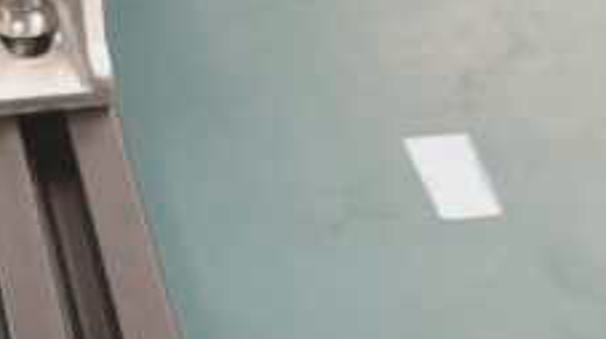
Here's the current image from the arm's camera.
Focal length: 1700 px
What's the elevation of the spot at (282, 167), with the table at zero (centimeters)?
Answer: 0.0cm
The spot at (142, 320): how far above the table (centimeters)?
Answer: 3.8cm
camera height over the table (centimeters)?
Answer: 18.5cm
